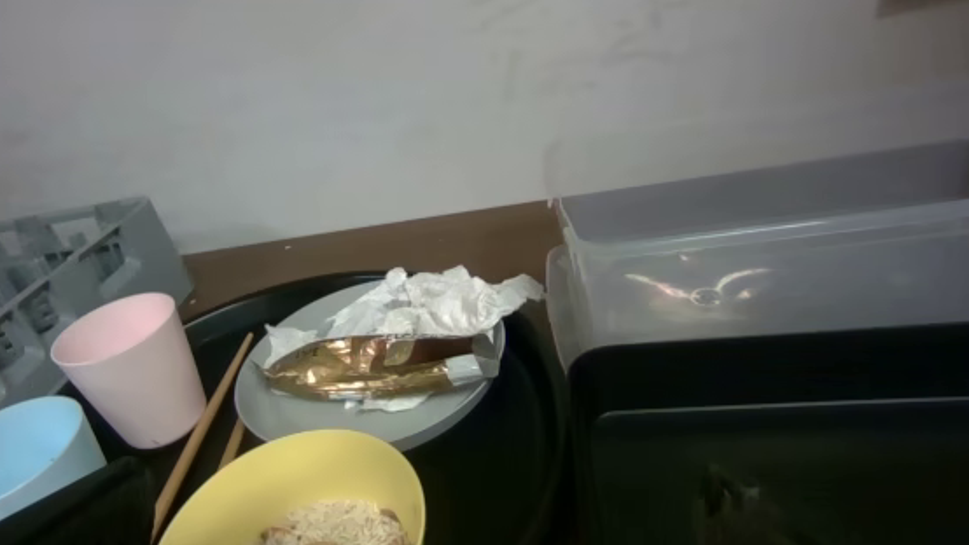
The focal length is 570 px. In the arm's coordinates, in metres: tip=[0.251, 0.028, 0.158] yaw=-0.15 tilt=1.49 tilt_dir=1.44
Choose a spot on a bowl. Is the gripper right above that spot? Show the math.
Bowl: pixel (303, 476)
Spot straight below the gripper: below the picture
Offset right in the picture ≈ -0.091 m
Offset up in the picture ≈ 0.140 m
Picture right, in the arm's axes = (cos(yaw), sin(yaw)) = (cos(-0.15), sin(-0.15)) = (0.989, -0.149)
Picture up, in the arm's axes = (-sin(yaw), cos(yaw)) = (0.149, 0.989)
Move = offset right × picture right + offset up × picture up = -0.091 × (0.989, -0.149) + 0.140 × (0.149, 0.989) = (-0.069, 0.152) m
Target = tip + move = (0.251, 0.028) + (-0.069, 0.152) = (0.182, 0.180) m
Distance to move = √((-0.069)² + 0.152²) = 0.167 m
Lined up (within 0.02 m)? 0.167 ≥ 0.02, so no
